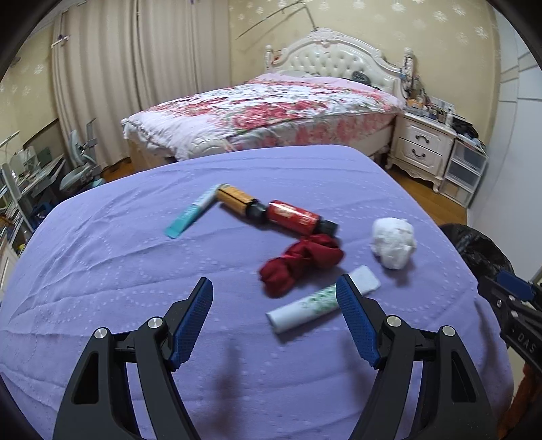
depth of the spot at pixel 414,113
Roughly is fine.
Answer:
124 centimetres
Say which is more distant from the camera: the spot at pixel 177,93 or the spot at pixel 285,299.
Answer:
the spot at pixel 177,93
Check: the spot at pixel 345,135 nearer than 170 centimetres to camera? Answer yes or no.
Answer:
yes
